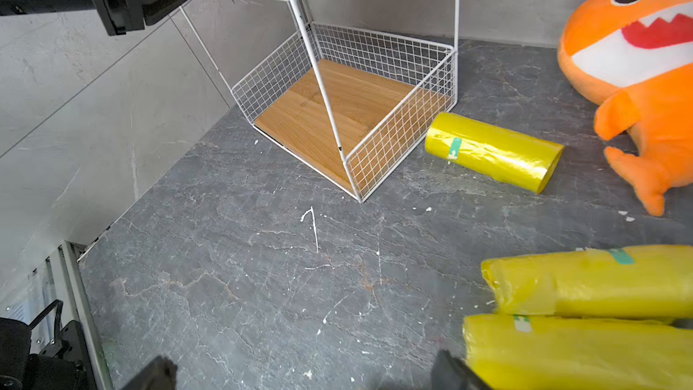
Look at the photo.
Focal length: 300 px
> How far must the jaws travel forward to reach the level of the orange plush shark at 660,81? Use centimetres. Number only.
22.9
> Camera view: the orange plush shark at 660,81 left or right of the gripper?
right
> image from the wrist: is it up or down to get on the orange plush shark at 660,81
up
